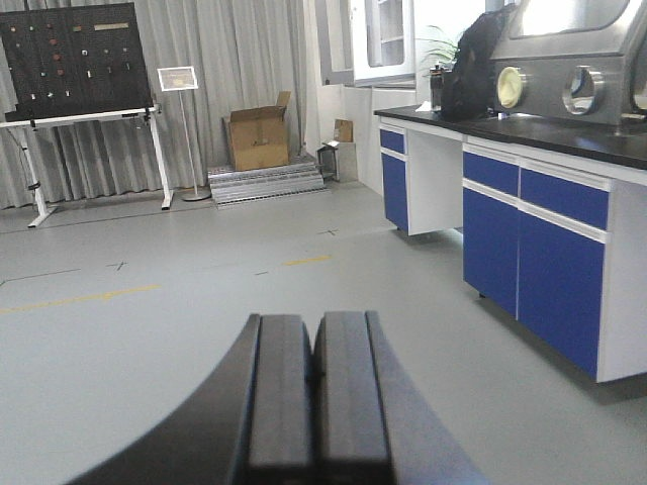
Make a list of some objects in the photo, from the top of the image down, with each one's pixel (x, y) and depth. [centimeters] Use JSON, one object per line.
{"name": "green plant", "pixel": [443, 50], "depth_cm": 292.2}
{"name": "black pegboard", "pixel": [68, 61], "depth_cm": 378.0}
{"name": "black backpack", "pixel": [468, 90], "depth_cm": 204.7}
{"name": "cardboard box", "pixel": [343, 128], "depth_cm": 447.8}
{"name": "cardboard box", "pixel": [257, 136], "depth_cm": 432.3}
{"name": "blue and white cabinet", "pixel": [422, 168], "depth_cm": 266.0}
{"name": "metal platform", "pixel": [228, 186], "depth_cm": 417.4}
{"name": "blue and white cabinet", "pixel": [558, 245], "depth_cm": 152.0}

